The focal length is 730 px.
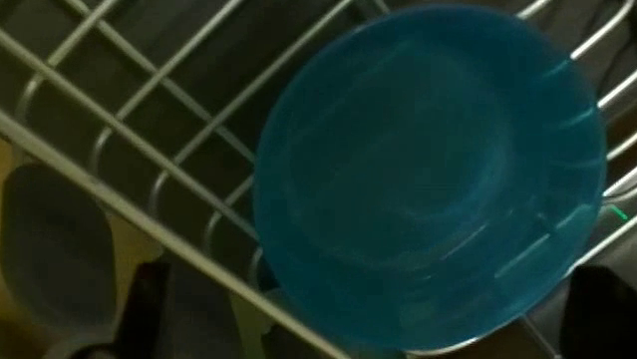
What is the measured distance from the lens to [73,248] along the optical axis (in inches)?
7.58

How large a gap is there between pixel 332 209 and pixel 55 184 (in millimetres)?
125

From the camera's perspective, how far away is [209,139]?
28.1 centimetres

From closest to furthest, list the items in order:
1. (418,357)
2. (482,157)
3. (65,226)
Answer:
(65,226)
(482,157)
(418,357)

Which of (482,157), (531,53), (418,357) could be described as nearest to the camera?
(531,53)

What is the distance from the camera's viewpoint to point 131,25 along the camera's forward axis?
0.835 ft

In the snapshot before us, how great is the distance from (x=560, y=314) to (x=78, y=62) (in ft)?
0.800

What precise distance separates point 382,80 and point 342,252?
0.069m

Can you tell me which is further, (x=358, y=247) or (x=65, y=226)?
(x=358, y=247)

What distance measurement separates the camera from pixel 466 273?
11.80 inches

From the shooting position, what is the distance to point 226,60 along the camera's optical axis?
277 mm

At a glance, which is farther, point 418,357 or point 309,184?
point 418,357

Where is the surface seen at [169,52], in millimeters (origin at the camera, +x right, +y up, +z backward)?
(-54, 47, -265)

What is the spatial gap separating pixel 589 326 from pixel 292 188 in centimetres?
14.9

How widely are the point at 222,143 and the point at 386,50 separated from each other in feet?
0.232

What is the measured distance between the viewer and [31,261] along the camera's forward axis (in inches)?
6.94

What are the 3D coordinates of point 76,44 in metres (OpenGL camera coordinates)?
(-0.084, 0.047, -0.246)

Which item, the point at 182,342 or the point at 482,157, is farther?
the point at 482,157

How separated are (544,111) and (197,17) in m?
0.130

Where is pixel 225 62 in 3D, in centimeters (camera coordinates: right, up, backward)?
(-3.5, 4.4, -27.7)

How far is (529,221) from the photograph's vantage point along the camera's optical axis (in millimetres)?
295

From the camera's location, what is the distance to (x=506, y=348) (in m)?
0.361

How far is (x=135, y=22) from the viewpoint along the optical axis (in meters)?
0.254
